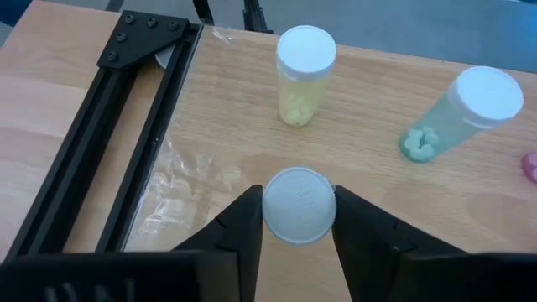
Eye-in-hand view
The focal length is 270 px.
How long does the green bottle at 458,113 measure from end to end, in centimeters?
approx. 6.4 cm

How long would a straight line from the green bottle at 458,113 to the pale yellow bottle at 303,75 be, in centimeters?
approx. 7.0 cm

